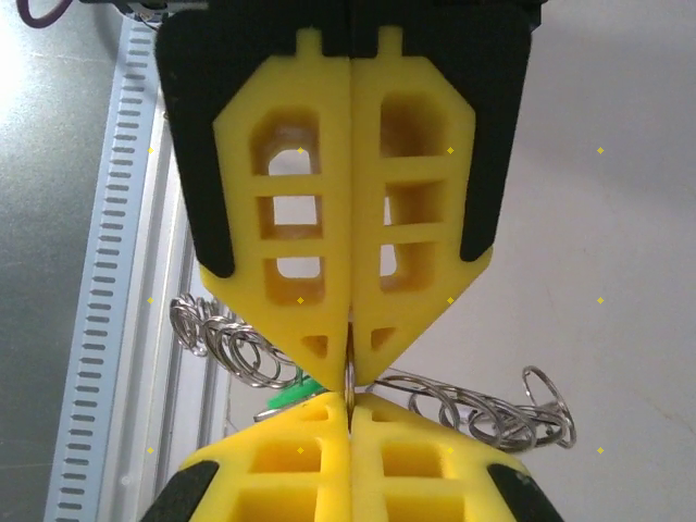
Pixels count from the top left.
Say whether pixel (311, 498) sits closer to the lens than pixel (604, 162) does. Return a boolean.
True
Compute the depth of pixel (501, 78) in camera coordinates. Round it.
6 centimetres
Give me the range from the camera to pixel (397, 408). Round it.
8 centimetres
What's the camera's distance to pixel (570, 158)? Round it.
36 centimetres
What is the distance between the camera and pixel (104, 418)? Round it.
33 centimetres
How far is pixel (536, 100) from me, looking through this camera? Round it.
37 centimetres
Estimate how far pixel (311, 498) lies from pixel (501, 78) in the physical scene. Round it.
6 centimetres
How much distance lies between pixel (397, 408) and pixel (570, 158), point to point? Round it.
35 centimetres
